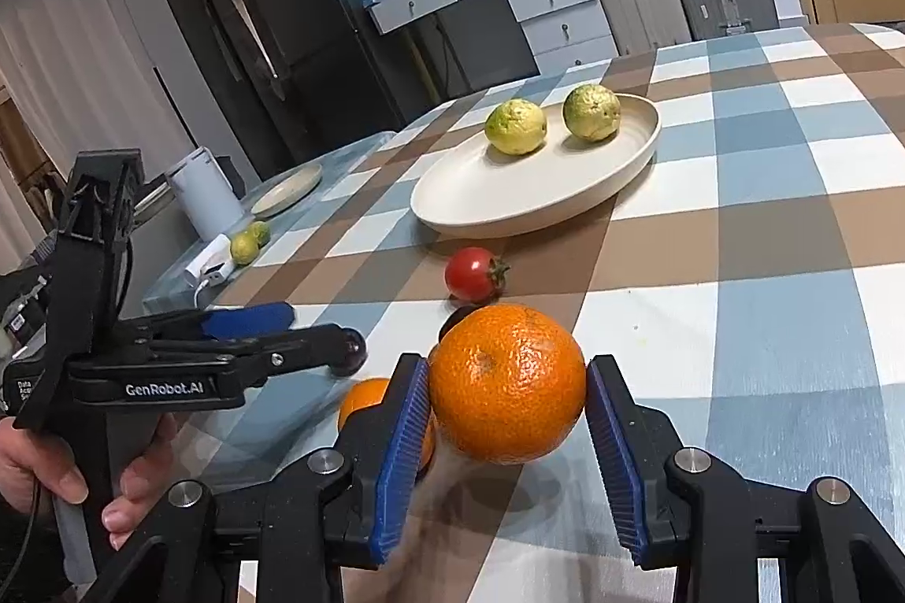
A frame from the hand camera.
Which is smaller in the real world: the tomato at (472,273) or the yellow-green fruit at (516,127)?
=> tomato
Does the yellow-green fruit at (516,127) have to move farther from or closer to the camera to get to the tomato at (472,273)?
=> closer
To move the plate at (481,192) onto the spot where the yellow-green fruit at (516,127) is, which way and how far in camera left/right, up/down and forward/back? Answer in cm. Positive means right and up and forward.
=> (2.8, 5.4, 0.4)
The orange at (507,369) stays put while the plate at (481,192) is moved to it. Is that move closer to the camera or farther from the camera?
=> closer
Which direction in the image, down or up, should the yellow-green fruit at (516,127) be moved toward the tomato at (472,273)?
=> down
